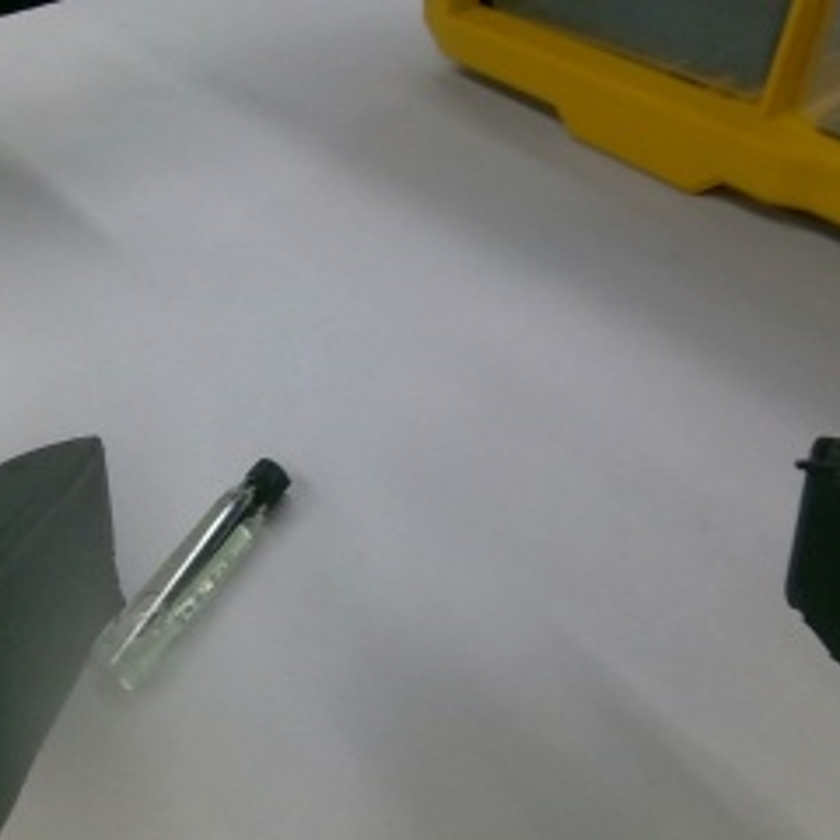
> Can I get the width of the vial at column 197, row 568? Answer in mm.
~12 mm
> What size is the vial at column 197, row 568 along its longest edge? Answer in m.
~0.050 m
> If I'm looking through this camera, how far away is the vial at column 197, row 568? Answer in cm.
~15.0 cm
